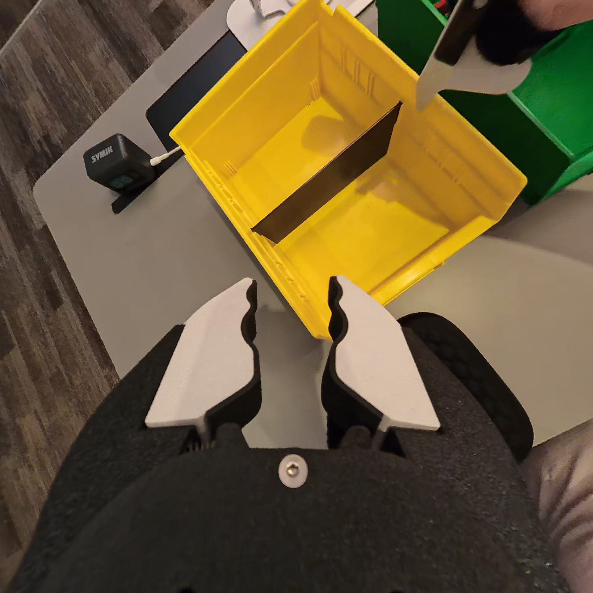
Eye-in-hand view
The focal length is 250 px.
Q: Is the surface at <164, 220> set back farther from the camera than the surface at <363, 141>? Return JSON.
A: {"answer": true}
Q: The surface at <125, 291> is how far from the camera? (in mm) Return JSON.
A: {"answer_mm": 408}
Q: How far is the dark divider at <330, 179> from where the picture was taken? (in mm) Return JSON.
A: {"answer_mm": 288}
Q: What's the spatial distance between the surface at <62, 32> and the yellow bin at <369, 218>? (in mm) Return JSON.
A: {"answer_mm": 2518}
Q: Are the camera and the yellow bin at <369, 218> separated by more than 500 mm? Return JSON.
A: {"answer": false}
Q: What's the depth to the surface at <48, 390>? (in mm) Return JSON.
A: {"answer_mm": 1419}
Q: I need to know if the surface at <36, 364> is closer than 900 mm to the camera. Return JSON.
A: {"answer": false}
